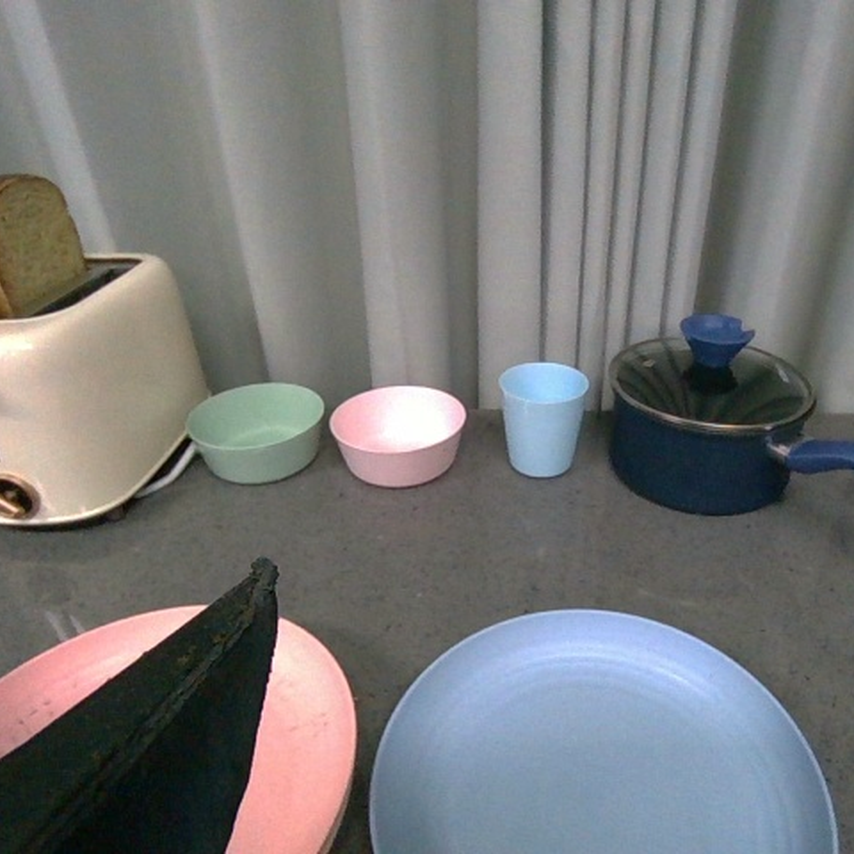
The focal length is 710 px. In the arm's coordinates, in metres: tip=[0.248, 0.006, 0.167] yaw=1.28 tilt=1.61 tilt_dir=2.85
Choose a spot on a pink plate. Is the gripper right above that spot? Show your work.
Pink plate: at (306, 714)
Where the gripper would land: below the picture
Error right in the picture: about -0.123 m
Error up in the picture: about 0.190 m
Picture right, in the arm's axes = (cos(yaw), sin(yaw)) = (cos(1.28), sin(1.28)) = (0.287, 0.958)
Picture up, in the arm's axes = (-sin(yaw), cos(yaw)) = (-0.958, 0.287)
Move = error right * picture right + error up * picture up = -0.123 * (0.287, 0.958) + 0.190 * (-0.958, 0.287) = (-0.217, -0.063) m
Target = tip + move = (0.248, 0.006) + (-0.217, -0.063) = (0.031, -0.057) m
Length of the move = sqrt((-0.217)^2 + (-0.063)^2) = 0.226 m
Lined up (within 0.02 m)? 0.226 >= 0.02, so no
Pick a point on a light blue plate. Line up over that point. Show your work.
Light blue plate: at (604, 749)
Where the gripper would land: below the picture
Error right in the picture: about 0.038 m
Error up in the picture: about 0.181 m
Picture right, in the arm's axes = (cos(yaw), sin(yaw)) = (cos(1.28), sin(1.28)) = (0.287, 0.958)
Picture up, in the arm's axes = (-sin(yaw), cos(yaw)) = (-0.958, 0.287)
Move = error right * picture right + error up * picture up = 0.038 * (0.287, 0.958) + 0.181 * (-0.958, 0.287) = (-0.162, 0.088) m
Target = tip + move = (0.248, 0.006) + (-0.162, 0.088) = (0.086, 0.094) m
Length of the move = sqrt((-0.162)^2 + 0.088^2) = 0.184 m
Already lined up (within 0.02 m)? 0.184 >= 0.02, so no
